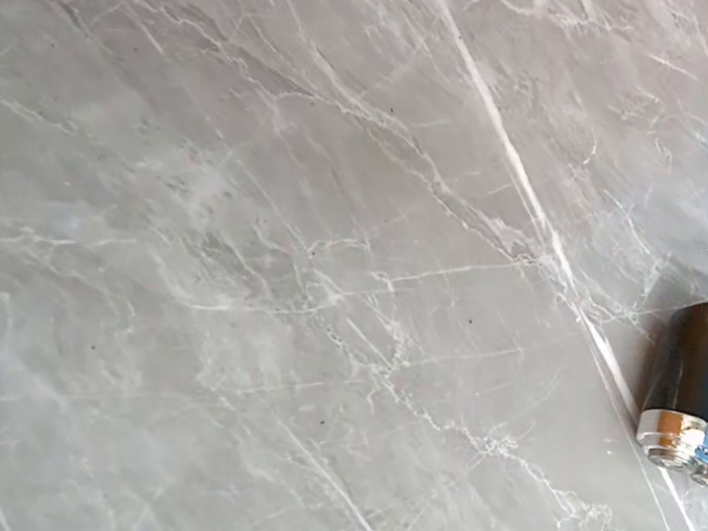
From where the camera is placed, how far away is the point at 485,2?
1.040 feet

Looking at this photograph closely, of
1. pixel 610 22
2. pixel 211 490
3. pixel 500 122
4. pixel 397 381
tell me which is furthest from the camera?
pixel 610 22

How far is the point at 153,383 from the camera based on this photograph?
0.252 meters

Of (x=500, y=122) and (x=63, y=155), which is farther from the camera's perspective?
(x=500, y=122)

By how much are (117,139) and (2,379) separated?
79 mm

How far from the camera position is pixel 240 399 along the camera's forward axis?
25.5 centimetres

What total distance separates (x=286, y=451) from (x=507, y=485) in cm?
8.2

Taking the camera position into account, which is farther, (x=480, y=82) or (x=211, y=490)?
(x=480, y=82)

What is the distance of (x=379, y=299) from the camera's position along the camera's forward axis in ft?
0.895

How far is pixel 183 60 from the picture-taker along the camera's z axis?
283 millimetres

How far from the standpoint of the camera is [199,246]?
0.267 m

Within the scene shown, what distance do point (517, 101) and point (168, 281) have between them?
153 millimetres

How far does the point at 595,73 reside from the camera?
0.320 metres

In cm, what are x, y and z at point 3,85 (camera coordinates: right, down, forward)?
(-10.1, -4.9, 27.0)

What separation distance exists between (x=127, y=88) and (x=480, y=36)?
0.134m

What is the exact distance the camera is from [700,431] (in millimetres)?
248

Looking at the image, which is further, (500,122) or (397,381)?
(500,122)

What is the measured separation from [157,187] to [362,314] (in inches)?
2.95

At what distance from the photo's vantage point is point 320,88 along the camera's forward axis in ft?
0.955

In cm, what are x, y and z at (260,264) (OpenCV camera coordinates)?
(-2.9, 0.1, 26.9)

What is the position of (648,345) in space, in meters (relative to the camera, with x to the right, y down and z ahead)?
(0.127, 0.031, 0.290)

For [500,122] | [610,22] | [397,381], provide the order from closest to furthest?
1. [397,381]
2. [500,122]
3. [610,22]

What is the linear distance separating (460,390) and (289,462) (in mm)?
66
